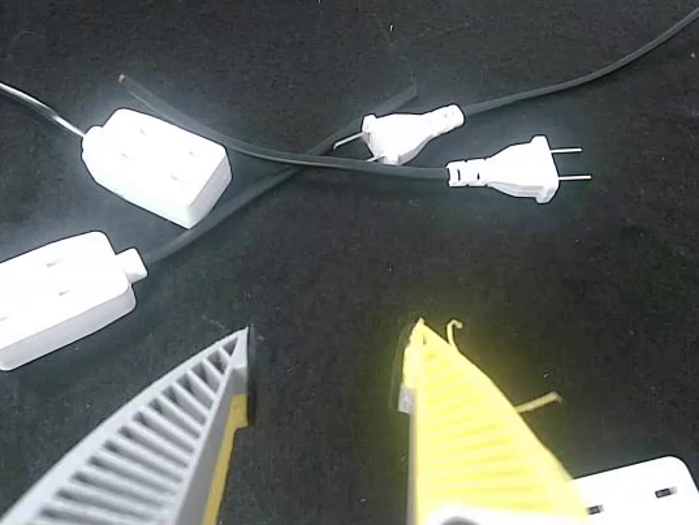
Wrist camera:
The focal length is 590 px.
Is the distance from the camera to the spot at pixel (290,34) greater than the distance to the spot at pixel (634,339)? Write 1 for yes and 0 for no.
1

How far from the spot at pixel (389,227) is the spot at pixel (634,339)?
9.0 cm

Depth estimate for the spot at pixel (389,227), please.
22.2 cm

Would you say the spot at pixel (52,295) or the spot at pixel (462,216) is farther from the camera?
The spot at pixel (462,216)

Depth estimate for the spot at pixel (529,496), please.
8.2 cm

